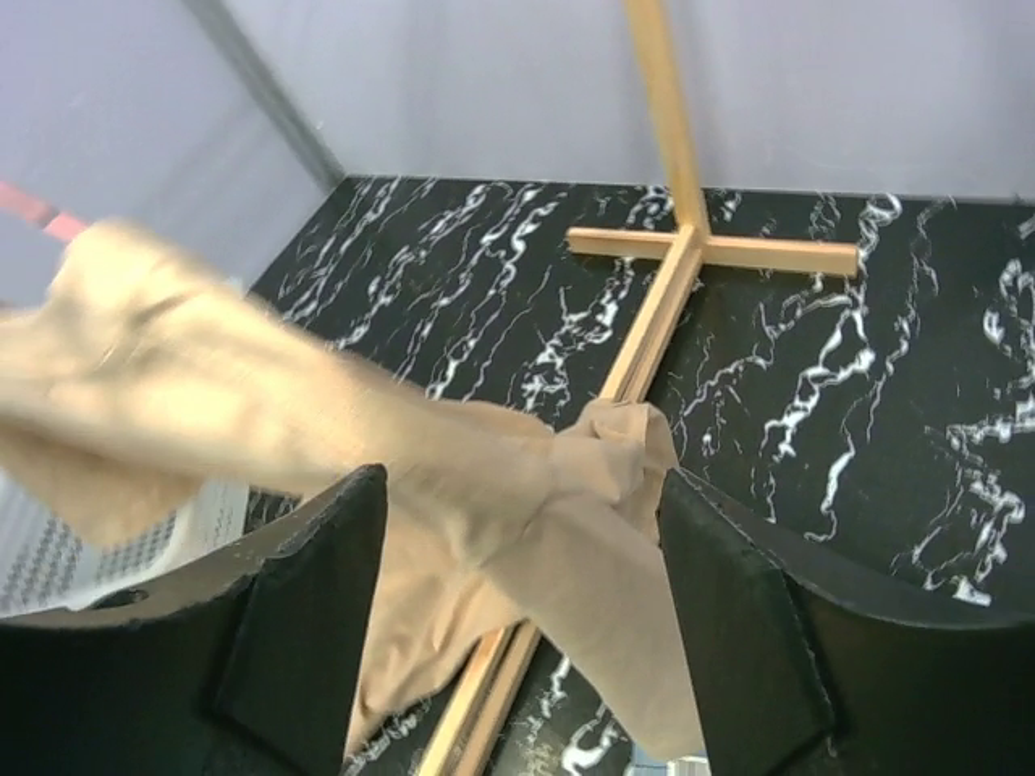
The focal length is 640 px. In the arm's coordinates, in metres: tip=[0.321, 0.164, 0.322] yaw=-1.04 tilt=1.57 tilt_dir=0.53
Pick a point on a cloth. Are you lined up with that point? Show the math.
Cloth: at (149, 383)
Where the gripper would land if lowered vertically: (627, 632)
Error right in the picture: about -0.120 m
Error up in the picture: about 0.053 m
Picture right, in the arm's axes = (cos(yaw), sin(yaw)) = (cos(-1.04), sin(-1.04)) = (0.506, -0.862)
Picture up, in the arm's axes = (-sin(yaw), cos(yaw)) = (0.862, 0.506)
Move = error right * picture right + error up * picture up = -0.120 * (0.506, -0.862) + 0.053 * (0.862, 0.506) = (-0.015, 0.130) m
New position = tip + move = (0.321, 0.164) + (-0.015, 0.130) = (0.306, 0.294) m
Length of the move = sqrt((-0.015)^2 + 0.130^2) = 0.131 m
Lined up (within 0.02 m)? 0.131 >= 0.02, so no
